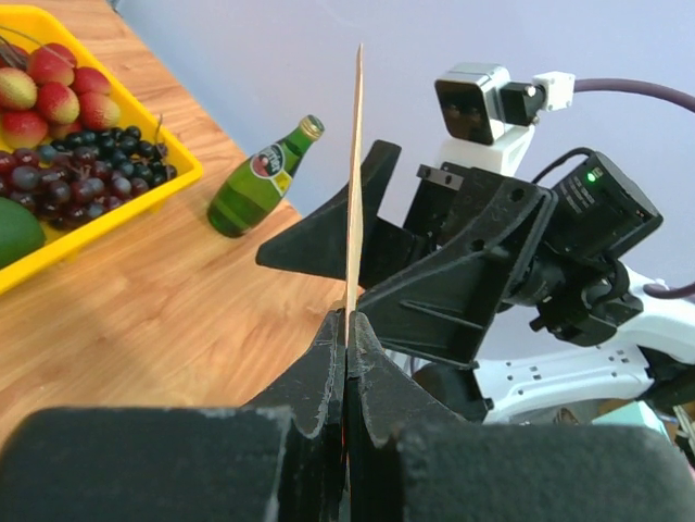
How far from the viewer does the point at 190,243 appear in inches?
21.90

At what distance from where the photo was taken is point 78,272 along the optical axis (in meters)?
0.43

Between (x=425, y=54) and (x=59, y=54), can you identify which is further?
(x=425, y=54)

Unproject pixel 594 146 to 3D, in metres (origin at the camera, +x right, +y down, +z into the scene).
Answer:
(0.351, -0.163, 0.662)

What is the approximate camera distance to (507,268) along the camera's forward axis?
236 millimetres

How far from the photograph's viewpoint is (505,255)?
23.6 cm

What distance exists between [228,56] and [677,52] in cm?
64.4

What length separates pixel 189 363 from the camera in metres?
0.46

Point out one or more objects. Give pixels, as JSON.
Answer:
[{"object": "filter", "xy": [354, 196]}]

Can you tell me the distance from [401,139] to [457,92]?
480mm

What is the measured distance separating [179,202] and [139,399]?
10.36 inches

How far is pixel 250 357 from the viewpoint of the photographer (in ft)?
1.70

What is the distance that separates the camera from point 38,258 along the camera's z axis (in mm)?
342

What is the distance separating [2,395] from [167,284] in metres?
0.19

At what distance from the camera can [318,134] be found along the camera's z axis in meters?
0.53

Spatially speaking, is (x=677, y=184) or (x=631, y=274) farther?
(x=677, y=184)

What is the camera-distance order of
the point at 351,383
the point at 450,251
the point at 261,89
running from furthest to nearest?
the point at 261,89
the point at 450,251
the point at 351,383

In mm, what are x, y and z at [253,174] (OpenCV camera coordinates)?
(-110, -101, 552)
